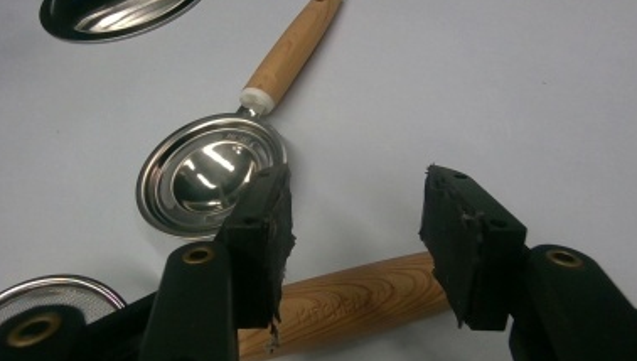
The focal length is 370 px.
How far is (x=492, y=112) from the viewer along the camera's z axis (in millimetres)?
192

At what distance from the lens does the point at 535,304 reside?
0.208 feet

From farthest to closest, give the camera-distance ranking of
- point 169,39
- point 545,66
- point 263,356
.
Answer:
point 169,39
point 545,66
point 263,356

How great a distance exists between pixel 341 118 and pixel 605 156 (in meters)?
0.129

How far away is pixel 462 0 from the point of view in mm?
247

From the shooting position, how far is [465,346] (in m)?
0.136

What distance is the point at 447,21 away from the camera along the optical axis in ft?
0.777

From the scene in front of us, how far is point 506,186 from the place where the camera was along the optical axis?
168 mm

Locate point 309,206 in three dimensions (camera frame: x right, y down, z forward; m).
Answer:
(-0.004, 0.012, 0.175)

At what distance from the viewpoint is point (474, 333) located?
137 millimetres

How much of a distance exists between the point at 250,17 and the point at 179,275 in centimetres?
24.2

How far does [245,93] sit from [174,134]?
0.042 meters

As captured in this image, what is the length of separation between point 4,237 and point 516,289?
0.749ft

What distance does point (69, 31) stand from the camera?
27.7 centimetres

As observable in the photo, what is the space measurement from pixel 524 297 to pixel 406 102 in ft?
0.493

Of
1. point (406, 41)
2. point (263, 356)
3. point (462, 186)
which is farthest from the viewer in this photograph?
point (406, 41)

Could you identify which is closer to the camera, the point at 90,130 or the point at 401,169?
the point at 401,169

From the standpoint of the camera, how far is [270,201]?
85 millimetres

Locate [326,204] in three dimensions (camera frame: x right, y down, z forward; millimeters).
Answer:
(4, 12, 174)

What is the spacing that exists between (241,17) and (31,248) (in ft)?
0.637

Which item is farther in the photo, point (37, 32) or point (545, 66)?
point (37, 32)

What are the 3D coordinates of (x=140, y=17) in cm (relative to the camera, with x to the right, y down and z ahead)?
(-13.4, -12.3, 27.4)

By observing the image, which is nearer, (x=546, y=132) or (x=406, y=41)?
(x=546, y=132)
